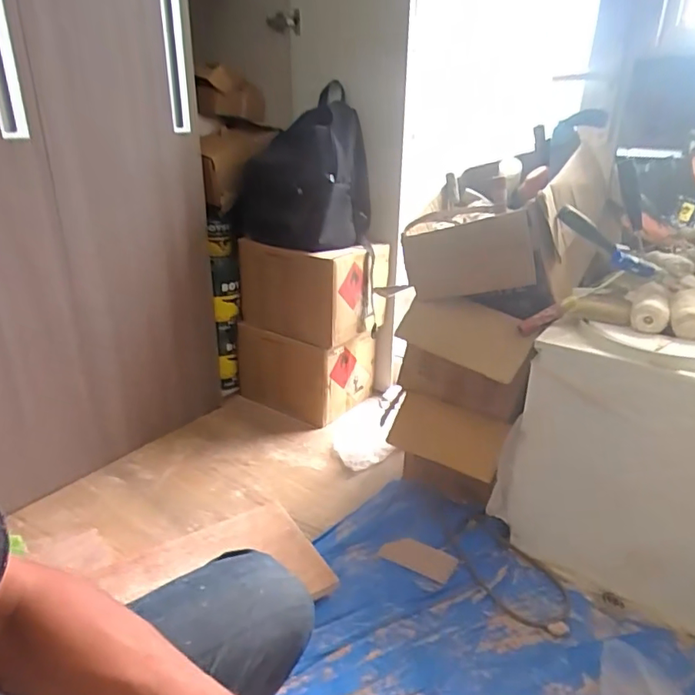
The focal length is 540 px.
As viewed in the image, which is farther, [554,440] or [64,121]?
[64,121]

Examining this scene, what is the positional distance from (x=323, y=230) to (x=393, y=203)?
0.624 feet

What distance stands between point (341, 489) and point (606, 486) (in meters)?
0.61

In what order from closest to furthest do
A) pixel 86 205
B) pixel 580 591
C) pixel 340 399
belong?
1. pixel 580 591
2. pixel 86 205
3. pixel 340 399

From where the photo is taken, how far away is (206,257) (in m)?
1.55

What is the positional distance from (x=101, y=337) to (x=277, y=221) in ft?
1.80

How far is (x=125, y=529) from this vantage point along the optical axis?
1.19 metres

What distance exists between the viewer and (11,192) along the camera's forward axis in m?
1.19

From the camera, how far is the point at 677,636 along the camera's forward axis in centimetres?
96.9

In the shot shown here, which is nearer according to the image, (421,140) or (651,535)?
(651,535)

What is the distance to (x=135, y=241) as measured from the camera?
1.42 meters

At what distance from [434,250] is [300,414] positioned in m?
0.71

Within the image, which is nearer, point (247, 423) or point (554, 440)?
point (554, 440)

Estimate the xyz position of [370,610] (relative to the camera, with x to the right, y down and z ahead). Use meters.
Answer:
(0.044, 0.488, 1.003)

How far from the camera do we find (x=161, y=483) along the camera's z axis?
135.4 cm

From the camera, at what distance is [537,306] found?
1030 mm

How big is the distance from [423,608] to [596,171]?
98.3 centimetres

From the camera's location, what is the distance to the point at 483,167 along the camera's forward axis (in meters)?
1.32

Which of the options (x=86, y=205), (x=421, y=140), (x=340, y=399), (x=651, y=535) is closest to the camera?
(x=651, y=535)

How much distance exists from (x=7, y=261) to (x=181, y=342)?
48.2 centimetres

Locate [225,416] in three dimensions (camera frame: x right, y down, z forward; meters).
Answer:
(-0.370, 0.209, 1.635)

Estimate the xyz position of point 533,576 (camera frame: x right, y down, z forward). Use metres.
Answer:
(0.373, 0.460, 1.083)

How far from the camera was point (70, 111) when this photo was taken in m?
1.27
